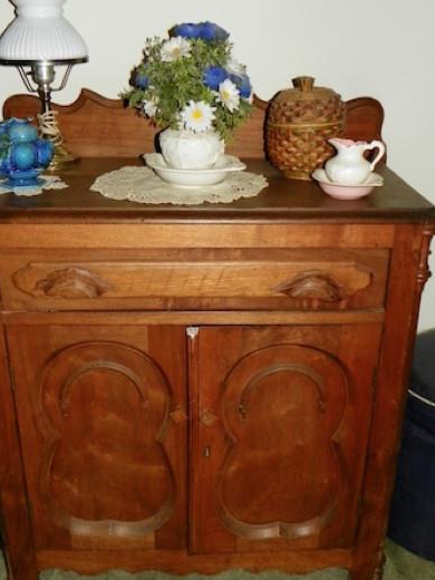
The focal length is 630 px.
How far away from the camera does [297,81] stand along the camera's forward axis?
151 cm

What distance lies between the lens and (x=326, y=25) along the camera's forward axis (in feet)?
5.55

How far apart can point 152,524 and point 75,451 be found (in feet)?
0.94

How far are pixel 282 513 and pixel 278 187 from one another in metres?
0.82

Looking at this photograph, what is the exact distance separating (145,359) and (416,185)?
1.01 m

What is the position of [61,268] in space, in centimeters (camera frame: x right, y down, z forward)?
(-32, -5, 130)

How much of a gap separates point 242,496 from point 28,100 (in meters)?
1.17

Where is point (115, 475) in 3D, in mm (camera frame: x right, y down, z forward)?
(-251, 457, 1519)

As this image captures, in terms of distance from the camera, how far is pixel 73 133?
5.53 feet

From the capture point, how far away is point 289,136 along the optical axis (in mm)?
1489

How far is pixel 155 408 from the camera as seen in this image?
4.75 ft

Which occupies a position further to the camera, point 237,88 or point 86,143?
point 86,143

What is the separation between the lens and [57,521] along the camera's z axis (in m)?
1.56

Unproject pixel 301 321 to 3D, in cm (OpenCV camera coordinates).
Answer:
(18, 7, 136)

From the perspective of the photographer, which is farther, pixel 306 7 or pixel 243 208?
pixel 306 7

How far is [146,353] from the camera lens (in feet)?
4.56

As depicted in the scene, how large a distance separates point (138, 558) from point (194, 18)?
1.42 m

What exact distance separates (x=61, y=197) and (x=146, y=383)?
45cm

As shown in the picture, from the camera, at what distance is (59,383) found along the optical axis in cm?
142

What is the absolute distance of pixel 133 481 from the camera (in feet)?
5.01

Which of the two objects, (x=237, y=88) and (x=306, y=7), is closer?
(x=237, y=88)
